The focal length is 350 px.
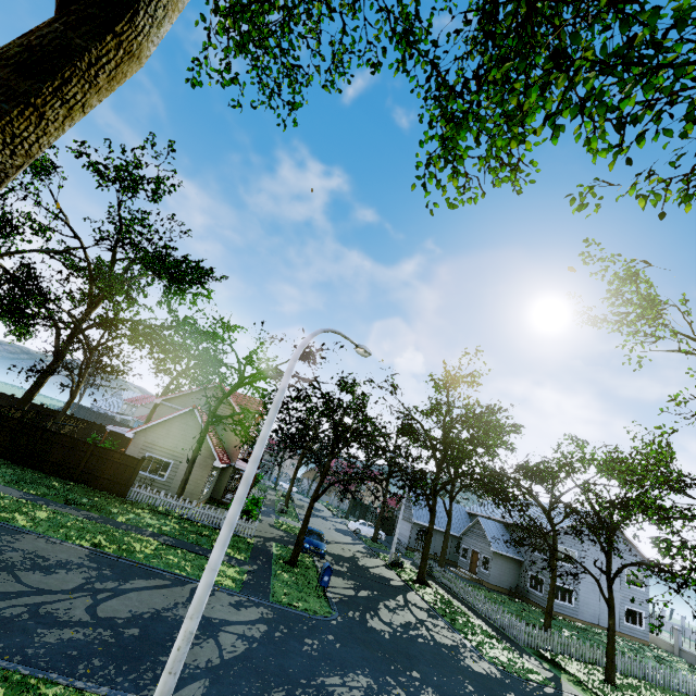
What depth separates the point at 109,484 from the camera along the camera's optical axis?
20.6 metres

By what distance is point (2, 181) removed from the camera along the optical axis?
12.7 ft

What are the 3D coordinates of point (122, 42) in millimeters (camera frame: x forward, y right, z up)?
(4535, -2941, 3975)

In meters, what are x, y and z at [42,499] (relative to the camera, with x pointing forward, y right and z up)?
(16.25, -14.24, -7.08)

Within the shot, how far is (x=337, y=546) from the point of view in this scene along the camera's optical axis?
1171 inches

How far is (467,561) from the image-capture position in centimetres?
3694

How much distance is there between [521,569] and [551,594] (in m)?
12.1

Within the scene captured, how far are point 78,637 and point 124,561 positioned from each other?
546 centimetres

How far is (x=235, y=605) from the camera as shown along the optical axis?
12.4 m

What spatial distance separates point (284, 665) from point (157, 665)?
3.49 metres

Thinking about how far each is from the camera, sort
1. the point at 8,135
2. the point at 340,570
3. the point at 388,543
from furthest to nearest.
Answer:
the point at 388,543 → the point at 340,570 → the point at 8,135

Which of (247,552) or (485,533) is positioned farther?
(485,533)

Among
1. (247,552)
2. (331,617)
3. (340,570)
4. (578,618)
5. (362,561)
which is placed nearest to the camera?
(331,617)

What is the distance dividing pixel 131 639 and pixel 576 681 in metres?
19.7

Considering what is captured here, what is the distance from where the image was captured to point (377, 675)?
10852 millimetres

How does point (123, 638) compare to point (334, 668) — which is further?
point (334, 668)

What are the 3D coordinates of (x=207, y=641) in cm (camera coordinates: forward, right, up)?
(966, -391, -814)

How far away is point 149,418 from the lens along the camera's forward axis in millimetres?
42500

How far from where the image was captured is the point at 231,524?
6836mm

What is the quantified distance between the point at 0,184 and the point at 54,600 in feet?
35.2

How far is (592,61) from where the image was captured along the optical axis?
4.14 metres

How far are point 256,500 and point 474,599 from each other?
1622 centimetres

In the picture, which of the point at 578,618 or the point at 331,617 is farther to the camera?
the point at 578,618
